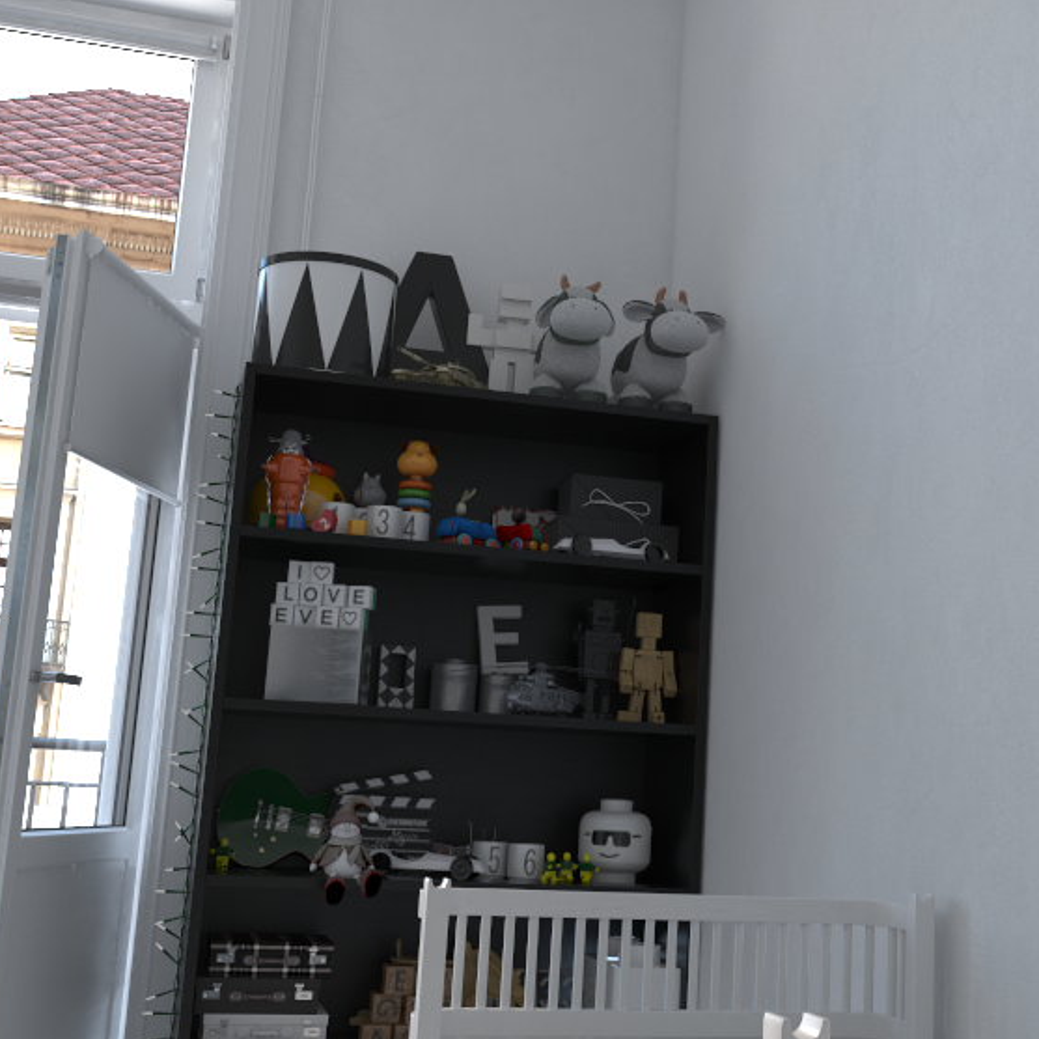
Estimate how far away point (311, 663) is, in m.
2.997
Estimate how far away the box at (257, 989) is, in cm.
299.6
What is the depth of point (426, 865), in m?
3.032
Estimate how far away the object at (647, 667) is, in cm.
327.2
